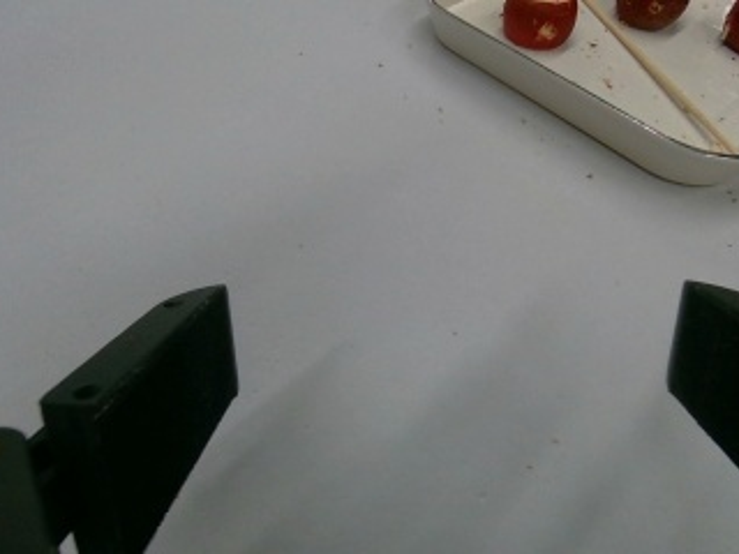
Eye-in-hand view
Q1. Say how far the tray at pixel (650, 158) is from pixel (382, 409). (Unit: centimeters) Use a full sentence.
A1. distance from the tray at pixel (650, 158) to pixel (382, 409) is roughly 11.9 centimeters

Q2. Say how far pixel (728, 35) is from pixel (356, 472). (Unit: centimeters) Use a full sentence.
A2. distance from pixel (728, 35) to pixel (356, 472) is roughly 22.9 centimeters

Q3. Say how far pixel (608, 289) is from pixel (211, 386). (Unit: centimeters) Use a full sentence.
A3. distance from pixel (608, 289) to pixel (211, 386) is roughly 11.0 centimeters

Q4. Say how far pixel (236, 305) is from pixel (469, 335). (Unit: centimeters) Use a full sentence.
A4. distance from pixel (236, 305) to pixel (469, 335) is roughly 6.3 centimeters

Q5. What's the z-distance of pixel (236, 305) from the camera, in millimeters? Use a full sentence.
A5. Pixel (236, 305) has a depth from the camera of 138 millimeters.

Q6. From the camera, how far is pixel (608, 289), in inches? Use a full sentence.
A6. From where the picture was taken, pixel (608, 289) is about 5.5 inches away.

